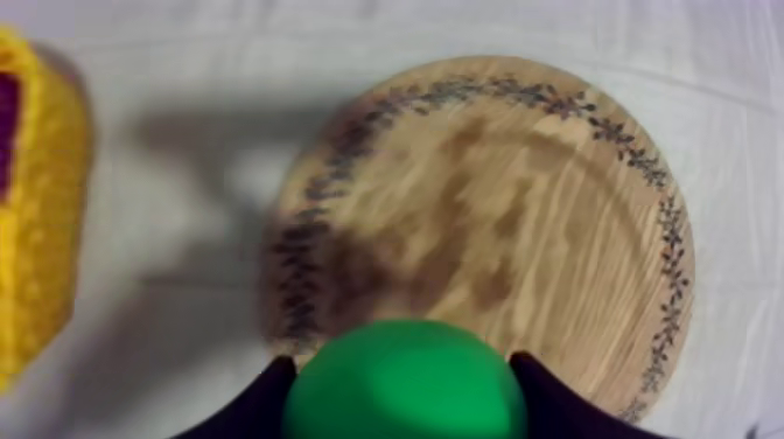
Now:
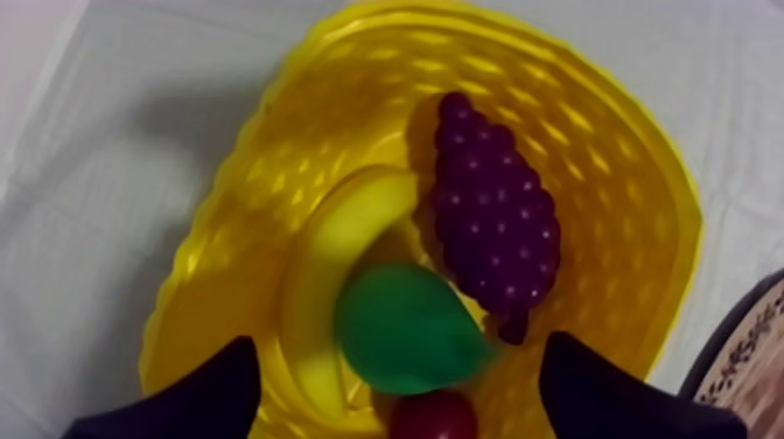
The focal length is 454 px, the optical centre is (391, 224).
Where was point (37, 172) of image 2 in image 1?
out of view
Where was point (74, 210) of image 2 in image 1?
out of view
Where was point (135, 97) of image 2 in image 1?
out of view
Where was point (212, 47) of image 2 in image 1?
out of view
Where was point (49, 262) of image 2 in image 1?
out of view
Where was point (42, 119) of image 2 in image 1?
out of view
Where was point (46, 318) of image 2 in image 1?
out of view
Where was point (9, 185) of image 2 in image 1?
out of view
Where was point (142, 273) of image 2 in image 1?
out of view
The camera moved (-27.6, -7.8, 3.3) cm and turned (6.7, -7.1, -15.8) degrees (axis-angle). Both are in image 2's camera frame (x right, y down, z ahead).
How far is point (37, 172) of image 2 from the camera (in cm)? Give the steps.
Match in image 1: out of view, so can't triangulate
Depth by eye ~ 28.4 cm
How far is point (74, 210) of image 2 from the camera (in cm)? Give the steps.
Match in image 1: out of view, so can't triangulate
Depth by eye ~ 28.1 cm
